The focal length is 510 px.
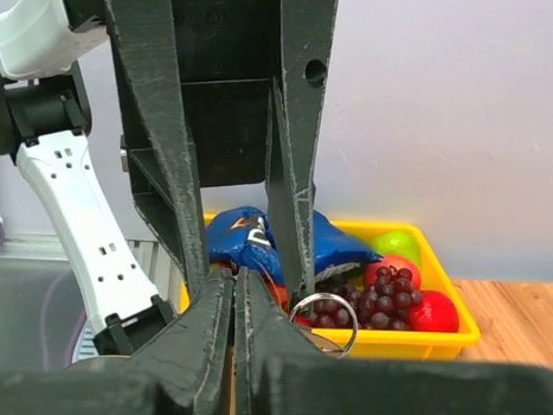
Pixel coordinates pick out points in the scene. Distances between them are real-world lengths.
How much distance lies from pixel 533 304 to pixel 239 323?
2.705 feet

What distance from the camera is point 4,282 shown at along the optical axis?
67.2 cm

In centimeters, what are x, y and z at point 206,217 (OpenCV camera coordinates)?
(-10.8, 1.6, 77.5)

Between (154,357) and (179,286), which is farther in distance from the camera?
(179,286)

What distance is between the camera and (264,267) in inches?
25.54

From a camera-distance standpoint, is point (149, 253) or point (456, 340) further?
point (149, 253)

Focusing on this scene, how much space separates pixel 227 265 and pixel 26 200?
0.325 m

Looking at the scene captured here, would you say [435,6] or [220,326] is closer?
[220,326]

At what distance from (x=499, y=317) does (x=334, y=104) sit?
39.6cm

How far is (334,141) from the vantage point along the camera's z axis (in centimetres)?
74.9

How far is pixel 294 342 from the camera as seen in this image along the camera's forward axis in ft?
0.299

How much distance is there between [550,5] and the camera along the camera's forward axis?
0.682 metres

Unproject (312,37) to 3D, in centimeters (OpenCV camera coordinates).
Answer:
(1.1, -5.6, 17.0)

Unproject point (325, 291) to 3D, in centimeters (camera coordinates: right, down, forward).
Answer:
(6.5, 11.4, 70.0)

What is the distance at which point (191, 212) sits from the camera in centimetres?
16.1

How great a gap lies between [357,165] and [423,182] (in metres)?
0.111

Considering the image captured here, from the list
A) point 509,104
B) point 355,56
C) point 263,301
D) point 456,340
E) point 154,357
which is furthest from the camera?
point 509,104

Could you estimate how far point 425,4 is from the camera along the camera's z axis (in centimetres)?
66.3

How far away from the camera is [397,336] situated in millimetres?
619

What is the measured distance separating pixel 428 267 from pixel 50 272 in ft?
1.800

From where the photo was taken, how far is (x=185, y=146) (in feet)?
0.531

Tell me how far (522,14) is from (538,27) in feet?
0.099

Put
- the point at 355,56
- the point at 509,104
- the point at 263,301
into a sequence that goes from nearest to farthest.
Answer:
the point at 263,301 → the point at 355,56 → the point at 509,104
